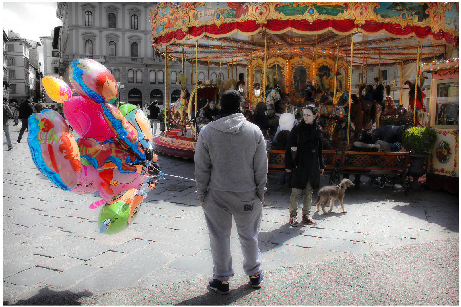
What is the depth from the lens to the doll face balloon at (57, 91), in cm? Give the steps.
Edges: (44, 76), (63, 102)
Real size parallel to the image plane ≈ 28.2 cm
Size in pixels = √((63 − 44)² + (102 − 76)²) = 32 px
Focal length ≈ 340 px
Depth = focal length × real size / size in pixels = 340 × 28.2 / 32 = 299.6 cm
